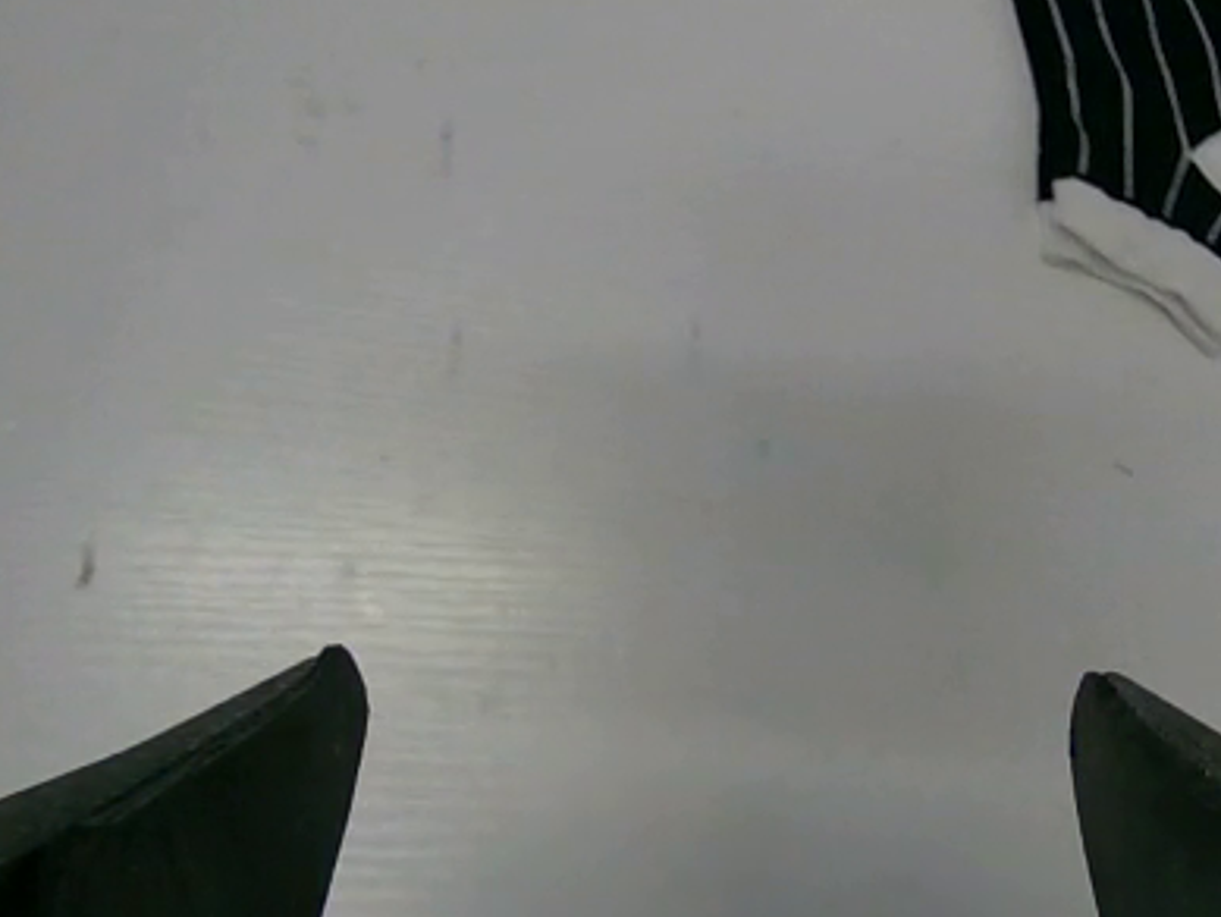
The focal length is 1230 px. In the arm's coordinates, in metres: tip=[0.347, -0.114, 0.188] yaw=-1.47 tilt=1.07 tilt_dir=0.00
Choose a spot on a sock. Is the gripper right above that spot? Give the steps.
Sock: at (1191, 186)
Going straight down, the gripper lands at: (620, 735)
Gap right in the picture ≈ 0.159 m
Gap up in the picture ≈ 0.161 m
Picture right, in the arm's axes = (cos(yaw), sin(yaw)) = (cos(-1.47), sin(-1.47)) = (0.101, -0.995)
Picture up, in the arm's axes = (-sin(yaw), cos(yaw)) = (0.995, 0.101)
Move = gap right * picture right + gap up * picture up = 0.159 * (0.101, -0.995) + 0.161 * (0.995, 0.101) = (0.176, -0.142) m
New position = tip + move = (0.347, -0.114) + (0.176, -0.142) = (0.523, -0.256) m
Distance to move = sqrt(0.176^2 + (-0.142)^2) = 0.226 m
Lined up (within 0.02 m)? 0.226 >= 0.02, so no
